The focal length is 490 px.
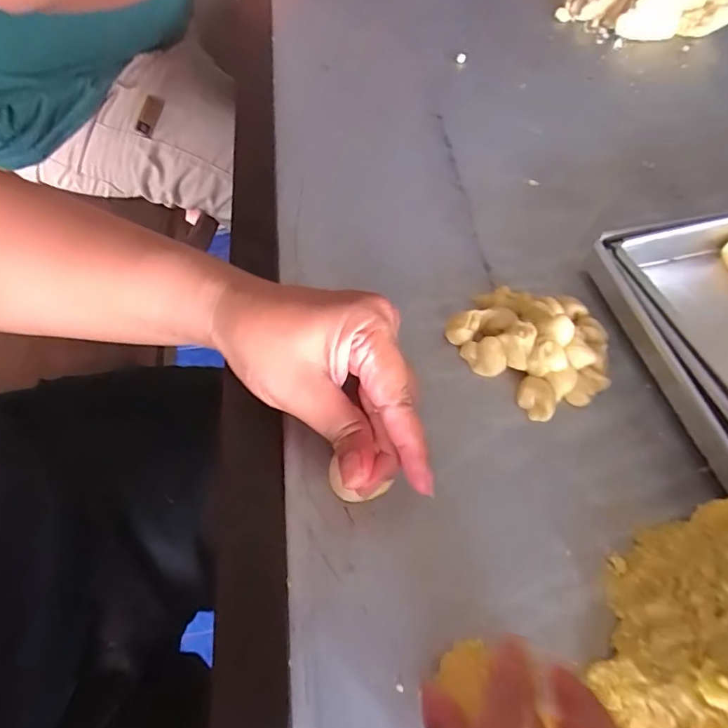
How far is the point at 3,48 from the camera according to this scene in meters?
0.55

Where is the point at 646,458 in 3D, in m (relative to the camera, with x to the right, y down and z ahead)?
(0.170, 0.057, 0.295)

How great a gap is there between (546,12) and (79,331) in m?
0.61

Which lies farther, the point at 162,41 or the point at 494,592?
the point at 162,41

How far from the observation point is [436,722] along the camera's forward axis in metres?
0.19

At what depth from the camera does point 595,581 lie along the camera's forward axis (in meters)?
0.26

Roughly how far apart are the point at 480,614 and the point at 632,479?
0.12 metres

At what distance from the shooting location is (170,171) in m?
0.68

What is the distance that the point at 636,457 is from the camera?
11.63 inches

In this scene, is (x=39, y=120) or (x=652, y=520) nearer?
(x=652, y=520)

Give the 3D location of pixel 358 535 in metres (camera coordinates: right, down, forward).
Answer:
(-0.003, 0.093, 0.270)

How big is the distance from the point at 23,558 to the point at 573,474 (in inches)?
12.93

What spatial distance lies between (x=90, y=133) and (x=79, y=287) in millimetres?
489

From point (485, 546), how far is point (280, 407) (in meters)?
0.13

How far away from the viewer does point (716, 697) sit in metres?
0.18

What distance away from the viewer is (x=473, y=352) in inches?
12.66

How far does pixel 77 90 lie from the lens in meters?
0.60

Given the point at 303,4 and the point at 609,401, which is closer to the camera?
the point at 609,401

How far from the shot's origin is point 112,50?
2.023 ft

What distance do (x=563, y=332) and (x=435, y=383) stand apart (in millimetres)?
86

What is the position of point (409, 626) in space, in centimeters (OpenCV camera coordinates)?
(2.3, 13.1, 24.8)

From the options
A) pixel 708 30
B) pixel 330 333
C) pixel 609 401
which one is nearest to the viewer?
pixel 330 333

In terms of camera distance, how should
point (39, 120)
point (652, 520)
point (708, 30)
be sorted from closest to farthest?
point (652, 520), point (708, 30), point (39, 120)
